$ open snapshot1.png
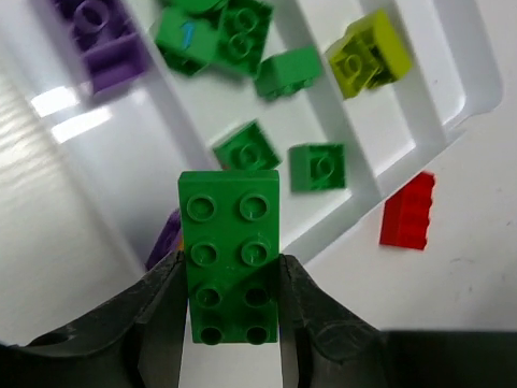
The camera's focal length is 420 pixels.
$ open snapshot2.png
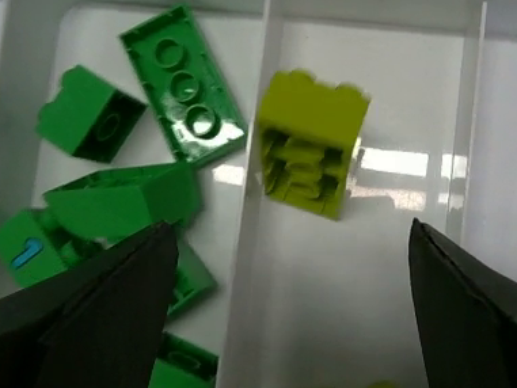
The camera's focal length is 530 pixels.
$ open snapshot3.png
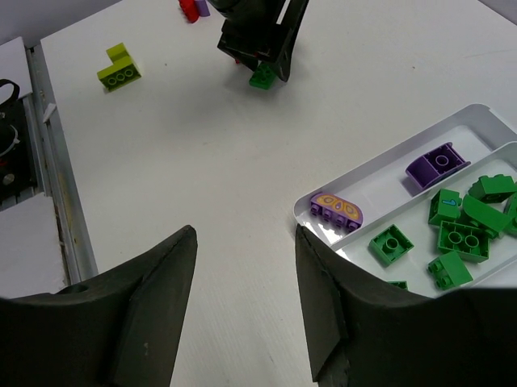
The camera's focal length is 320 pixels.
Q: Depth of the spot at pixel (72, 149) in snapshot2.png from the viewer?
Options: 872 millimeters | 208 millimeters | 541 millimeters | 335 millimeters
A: 208 millimeters
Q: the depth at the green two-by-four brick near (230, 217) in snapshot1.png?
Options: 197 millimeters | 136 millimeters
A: 136 millimeters
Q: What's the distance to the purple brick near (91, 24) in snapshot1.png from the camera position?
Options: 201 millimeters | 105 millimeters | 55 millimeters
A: 201 millimeters
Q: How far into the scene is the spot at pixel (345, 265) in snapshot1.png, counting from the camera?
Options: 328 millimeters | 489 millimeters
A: 328 millimeters
